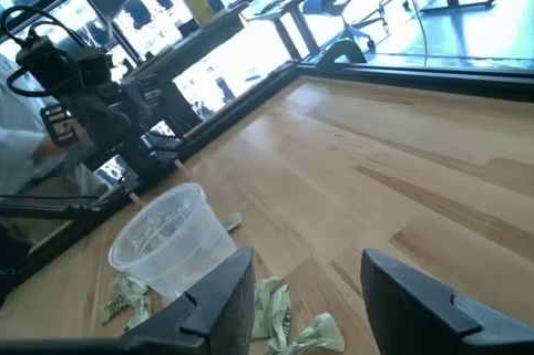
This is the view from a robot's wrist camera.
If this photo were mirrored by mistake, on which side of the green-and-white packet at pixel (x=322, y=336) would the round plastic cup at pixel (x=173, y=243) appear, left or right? right
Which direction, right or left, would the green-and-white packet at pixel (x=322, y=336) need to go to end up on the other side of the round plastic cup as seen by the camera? left
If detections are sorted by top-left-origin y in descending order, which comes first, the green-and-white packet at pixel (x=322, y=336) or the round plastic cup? the green-and-white packet
